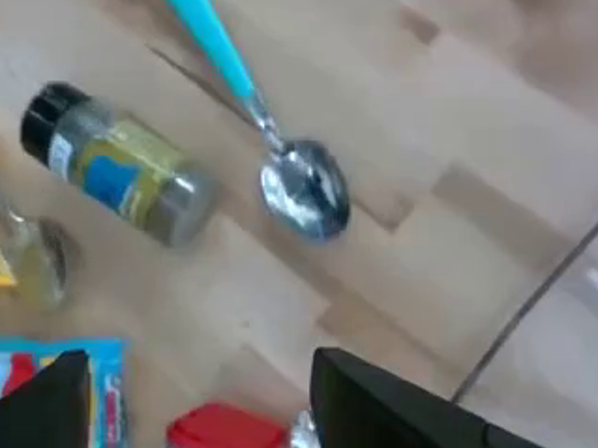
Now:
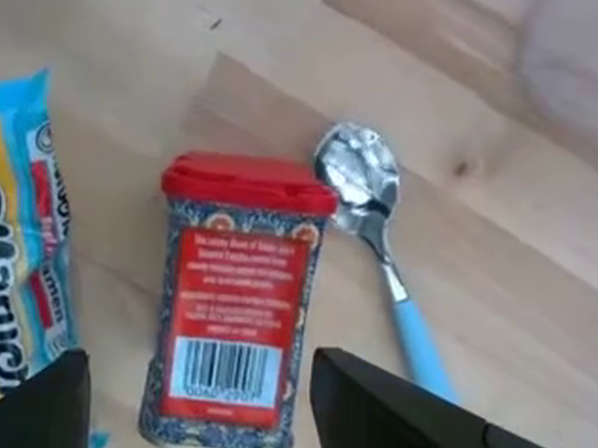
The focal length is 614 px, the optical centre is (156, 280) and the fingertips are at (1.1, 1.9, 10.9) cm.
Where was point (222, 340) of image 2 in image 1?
out of view
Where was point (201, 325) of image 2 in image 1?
out of view
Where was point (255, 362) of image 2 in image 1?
out of view
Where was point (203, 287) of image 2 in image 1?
out of view
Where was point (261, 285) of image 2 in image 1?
out of view
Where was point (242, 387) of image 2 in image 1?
out of view
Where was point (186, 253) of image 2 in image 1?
out of view
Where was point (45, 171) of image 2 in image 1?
[113, 398]
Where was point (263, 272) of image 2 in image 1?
out of view
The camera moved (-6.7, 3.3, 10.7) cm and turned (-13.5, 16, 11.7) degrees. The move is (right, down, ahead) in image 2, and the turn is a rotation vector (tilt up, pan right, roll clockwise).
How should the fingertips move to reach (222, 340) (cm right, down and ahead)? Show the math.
Same point in image 1: out of view, so can't triangulate
Estimated depth ≈ 17.0 cm
Right of the camera = (x − centre x) × depth / focal length = (222 − 156) × 17.0 / 614 = 1.8 cm
Down from the camera = (y − centre y) × depth / focal length = (340 − 280) × 17.0 / 614 = 1.7 cm
From the fingertips = (right, down, depth) − fingertips = (1.8, 1.7, 17.0) − (1.1, 1.9, 10.9) = (0.7, -0.2, 6.1) cm
Between the fingers? no
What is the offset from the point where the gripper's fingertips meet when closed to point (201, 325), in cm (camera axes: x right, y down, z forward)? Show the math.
Same point in image 1: out of view, so can't triangulate
Estimated depth ≈ 16.9 cm
Right of the camera = (x − centre x) × depth / focal length = (201 − 156) × 16.9 / 614 = 1.2 cm
Down from the camera = (y − centre y) × depth / focal length = (325 − 280) × 16.9 / 614 = 1.2 cm
From the fingertips = (right, down, depth) − fingertips = (1.2, 1.2, 16.9) − (1.1, 1.9, 10.9) = (0.1, -0.7, 6.0) cm
Between the fingers? no
